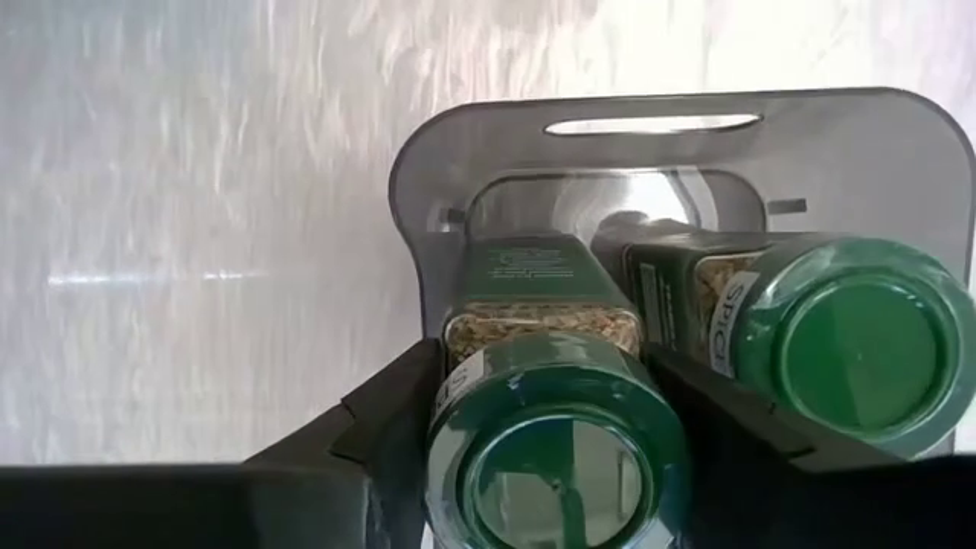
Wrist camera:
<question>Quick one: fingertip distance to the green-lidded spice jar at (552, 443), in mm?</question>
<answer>35 millimeters.</answer>
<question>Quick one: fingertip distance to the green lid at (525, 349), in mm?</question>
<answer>28 millimeters.</answer>
